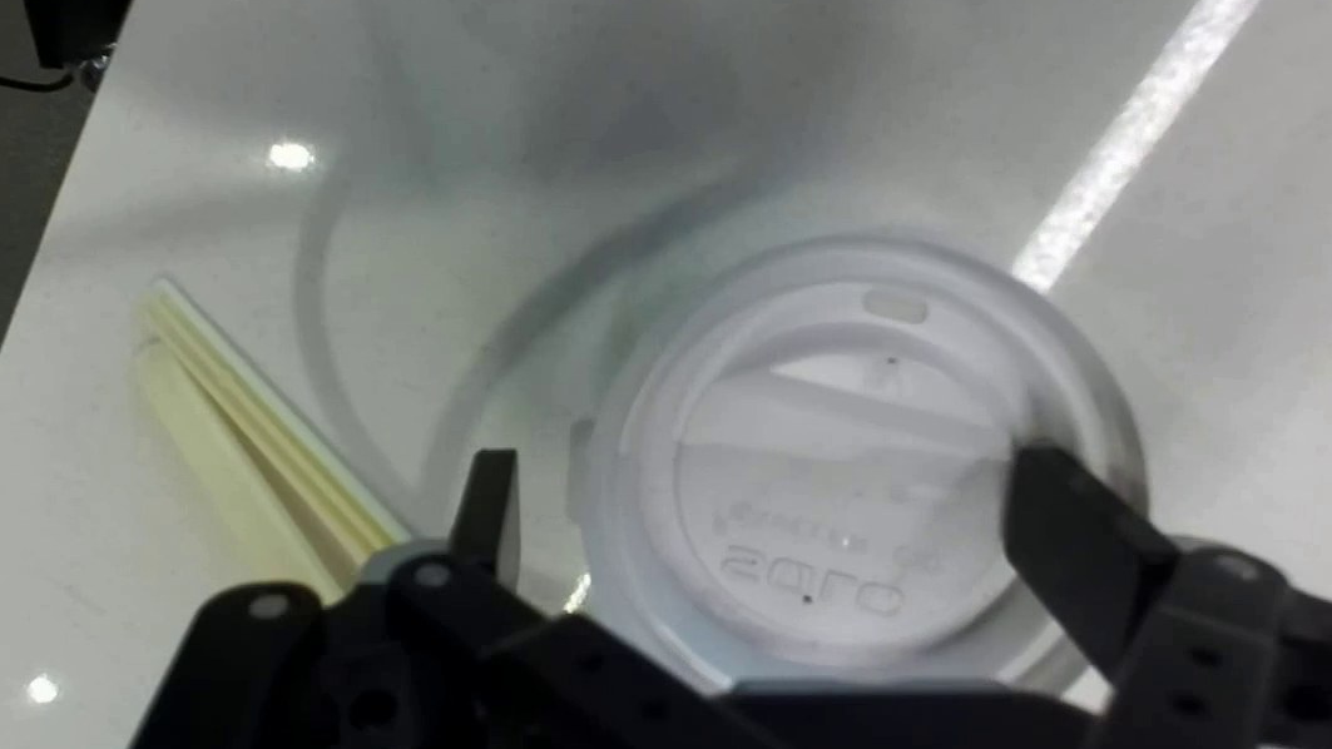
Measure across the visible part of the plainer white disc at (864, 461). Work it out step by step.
Real size ≈ 9.7 cm
Edges: (590, 466), (1140, 456)
Size in the image = sqrt((1140 - 590)^2 + (466 - 456)^2) = 550 px
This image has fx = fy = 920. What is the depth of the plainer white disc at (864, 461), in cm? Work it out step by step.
Distance = focal length * real size / size in the image = 920 * 9.7 / 550 = 16.2 cm
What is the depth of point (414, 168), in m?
0.172
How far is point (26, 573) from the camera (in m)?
0.205
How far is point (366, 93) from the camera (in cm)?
17.0
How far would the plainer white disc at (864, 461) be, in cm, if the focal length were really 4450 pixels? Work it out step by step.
Distance = focal length * real size / size in the image = 4450 * 9.7 / 550 = 78.5 cm
